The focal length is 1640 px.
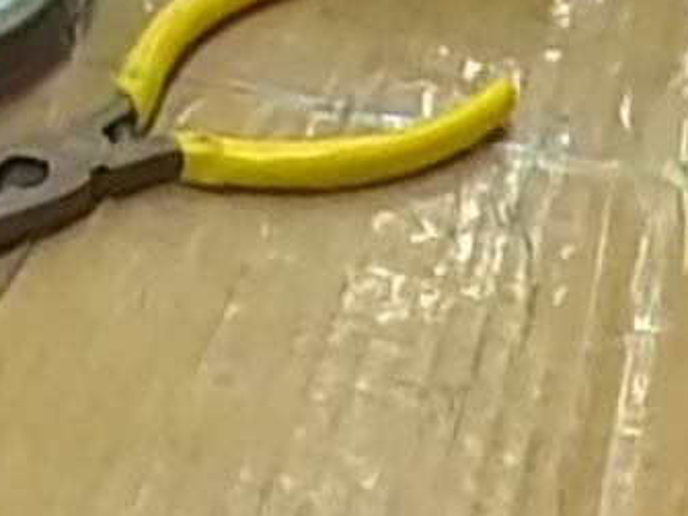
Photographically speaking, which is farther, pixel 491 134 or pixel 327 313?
pixel 491 134

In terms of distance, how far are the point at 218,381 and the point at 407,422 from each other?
0.105ft

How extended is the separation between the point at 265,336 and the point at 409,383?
26mm

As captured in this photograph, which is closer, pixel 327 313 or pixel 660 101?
pixel 327 313

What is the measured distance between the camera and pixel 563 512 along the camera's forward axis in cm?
25.7

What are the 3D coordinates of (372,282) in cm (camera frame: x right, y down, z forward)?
(0.5, 0.4, 29.0)

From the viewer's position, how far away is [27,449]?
0.257m

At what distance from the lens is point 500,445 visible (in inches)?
10.50

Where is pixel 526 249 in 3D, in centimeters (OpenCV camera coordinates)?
(3.3, -0.1, 30.1)

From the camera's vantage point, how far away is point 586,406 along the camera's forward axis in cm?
27.5

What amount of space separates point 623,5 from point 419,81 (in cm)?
5.2

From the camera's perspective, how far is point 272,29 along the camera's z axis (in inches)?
13.71

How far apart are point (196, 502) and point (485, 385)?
2.14 inches

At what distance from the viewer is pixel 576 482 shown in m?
0.262

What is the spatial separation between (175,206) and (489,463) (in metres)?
0.080

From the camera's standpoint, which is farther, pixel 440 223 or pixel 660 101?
pixel 660 101

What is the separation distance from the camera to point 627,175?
31.8 centimetres

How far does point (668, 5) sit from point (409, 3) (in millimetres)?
56

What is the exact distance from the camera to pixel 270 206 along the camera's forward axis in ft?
1.001

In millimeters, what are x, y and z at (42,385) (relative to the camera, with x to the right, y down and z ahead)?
(-50, 21, 269)

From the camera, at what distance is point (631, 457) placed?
26.6cm
